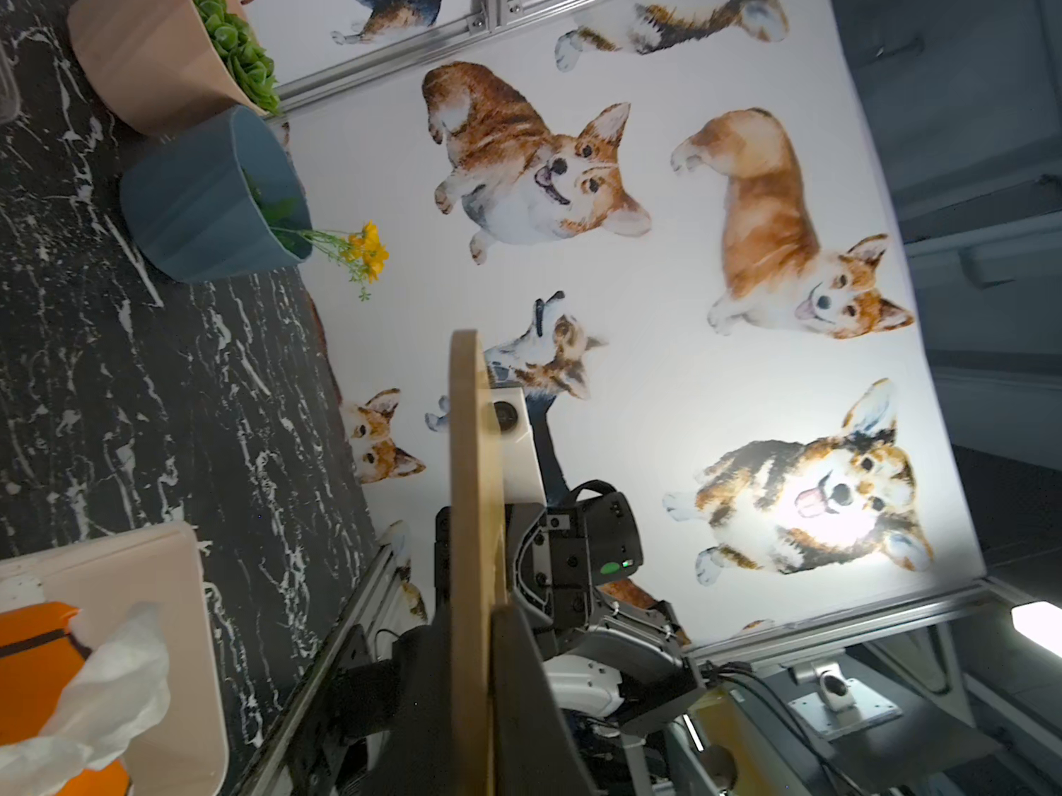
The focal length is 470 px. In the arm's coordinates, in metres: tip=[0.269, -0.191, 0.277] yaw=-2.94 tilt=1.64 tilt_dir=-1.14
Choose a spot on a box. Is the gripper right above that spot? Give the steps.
Box: at (177, 572)
Spot straight below the gripper: left of the picture
Offset right in the picture ≈ 0.033 m
Offset up in the picture ≈ 0.138 m
Picture right, in the arm's axes = (cos(yaw), sin(yaw)) = (cos(-2.94), sin(-2.94)) = (-0.980, -0.200)
Picture up, in the arm's axes = (-sin(yaw), cos(yaw)) = (0.200, -0.980)
Move = offset right * picture right + offset up * picture up = 0.033 * (-0.980, -0.200) + 0.138 * (0.200, -0.980) = (-0.005, -0.142) m
New position = tip + move = (0.269, -0.191) + (-0.005, -0.142) = (0.264, -0.333) m
Distance to move = sqrt((-0.005)^2 + (-0.142)^2) = 0.142 m
Lined up (within 0.02 m)? 0.142 >= 0.02, so no
